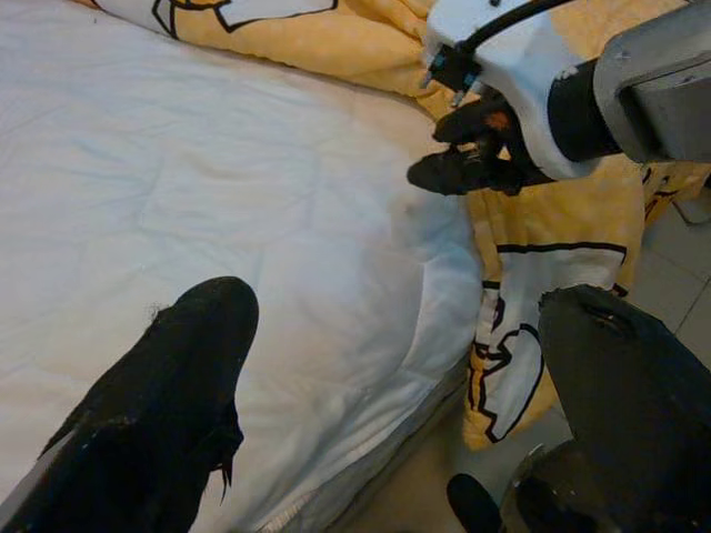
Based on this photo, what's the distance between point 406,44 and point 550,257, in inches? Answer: That's roughly 9in.
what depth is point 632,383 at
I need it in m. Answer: I'd estimate 0.07m.
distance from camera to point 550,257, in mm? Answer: Roughly 392mm.
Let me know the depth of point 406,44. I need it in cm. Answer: It's roughly 38cm from the lens.
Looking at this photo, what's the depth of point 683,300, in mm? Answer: Around 1056mm.
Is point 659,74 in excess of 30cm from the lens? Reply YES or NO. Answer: NO.
